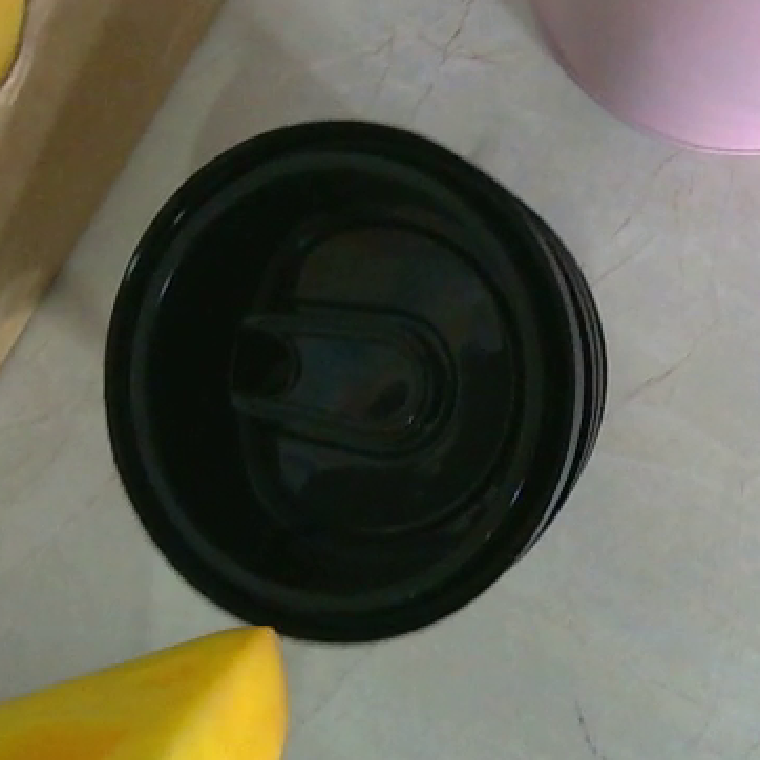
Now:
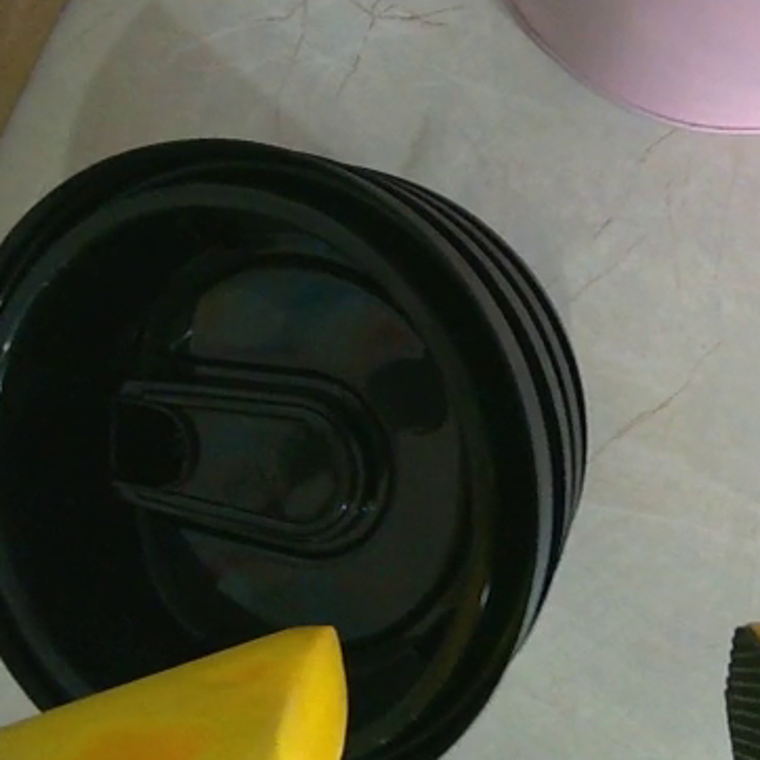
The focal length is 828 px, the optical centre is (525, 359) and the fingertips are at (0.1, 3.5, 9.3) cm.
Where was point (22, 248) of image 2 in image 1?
[188, 199]
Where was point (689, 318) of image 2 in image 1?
[690, 302]
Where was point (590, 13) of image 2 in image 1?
[617, 49]
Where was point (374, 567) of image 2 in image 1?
[432, 469]
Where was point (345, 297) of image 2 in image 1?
[426, 253]
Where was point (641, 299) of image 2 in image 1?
[652, 285]
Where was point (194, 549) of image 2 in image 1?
[285, 451]
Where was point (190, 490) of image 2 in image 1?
[291, 400]
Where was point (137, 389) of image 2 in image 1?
[256, 321]
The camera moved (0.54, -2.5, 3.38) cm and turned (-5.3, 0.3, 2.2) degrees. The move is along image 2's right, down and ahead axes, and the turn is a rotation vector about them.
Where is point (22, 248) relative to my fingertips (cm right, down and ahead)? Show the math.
In image 1: (188, 199)
Lens distortion: small
Without the rotation = (188, 199) rotated by (5.3, -0.3, -2.2) degrees = (168, 131)
Disparity in x = 168 - 22 = 146 px
Pixels from centre = 168 - 525 = -357 px
Depth = (focal length · move right - pixels from centre · move ahead) / disparity = (828 · 0.54 - (-357) · 3.38) / 146 = (447.12 - (-1206.66)) / 146 = 1653.78 / 146 = 11.3 cm
Right of the camera = (x - centre x) · depth / focal length = (22 - 525) · 11.3 / 828 = -6.9 cm
Down from the camera = (y - centre y) · depth / focal length = (248 - 359) · 11.3 / 828 = -1.5 cm
From the fingertips = (right, down, depth) - fingertips = (-6.9, -1.5, 11.3) - (0.1, 3.5, 9.3) = (-7.0, -5.0, 2.0) cm
Is that point where the fingertips would close? no
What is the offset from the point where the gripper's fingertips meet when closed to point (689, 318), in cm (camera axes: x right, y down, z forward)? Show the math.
In image 1: (690, 302)
Lens distortion: small
Without the rotation = (690, 302) rotated by (5.3, -0.3, -2.2) degrees = (683, 218)
Disparity in y = 218 - 318 = -100 px
Pixels from centre = 218 - 359 = -141 px
Depth = (focal length · move down - pixels from centre · move ahead) / disparity = (828 · (-2.5) - (-141) · 3.38) / (-100) = (-2070 - (-476.58)) / (-100) = -1593.42 / (-100) = 15.9 cm
Right of the camera = (x - centre x) · depth / focal length = (689 - 525) · 15.9 / 828 = 3.1 cm
Down from the camera = (y - centre y) · depth / focal length = (318 - 359) · 15.9 / 828 = -0.8 cm
From the fingertips = (right, down, depth) - fingertips = (3.1, -0.8, 15.9) - (0.1, 3.5, 9.3) = (3.0, -4.3, 6.6) cm
Is that point where the fingertips would close? no
